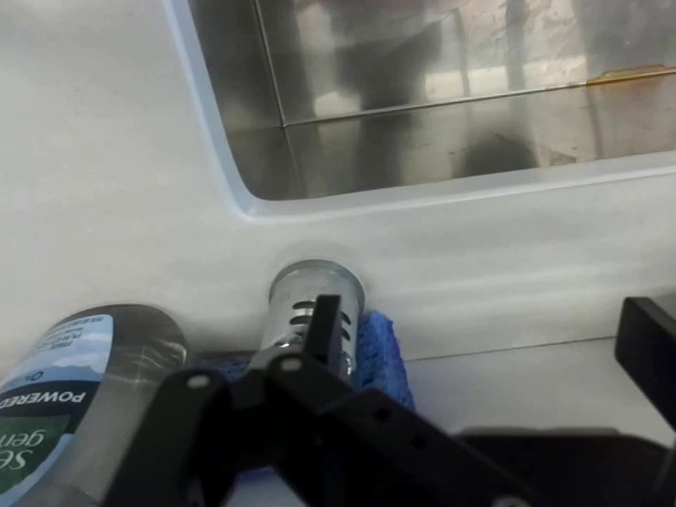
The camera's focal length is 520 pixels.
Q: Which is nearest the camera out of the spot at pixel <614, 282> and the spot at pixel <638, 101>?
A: The spot at pixel <614, 282>
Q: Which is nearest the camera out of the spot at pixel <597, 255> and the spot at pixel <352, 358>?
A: The spot at pixel <352, 358>
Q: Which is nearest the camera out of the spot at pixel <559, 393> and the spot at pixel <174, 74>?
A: The spot at pixel <174, 74>
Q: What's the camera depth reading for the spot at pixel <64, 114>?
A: 21.3 cm
